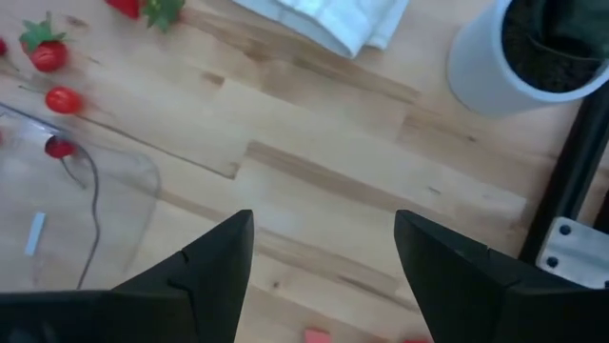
Input: Should the end effector go left or right so it's aligned with the red cherry at pixel (60, 149)?
Output: left
Input: Vertically, in the tool's frame, how far is it from the tool tip's line to the white pot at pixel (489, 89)?
Output: 0.031 m up
Input: Forward gap along the approach axis between gripper tips and the white pot?
Output: 0.158 m
Input: Determine if the end effector, advanced 0.068 m along its pointing direction, would still be short of the red cherry at pixel (60, 149).
Output: yes
Input: How far must the arm move sideways so the gripper is aligned with the white pot?
Output: 0.140 m right
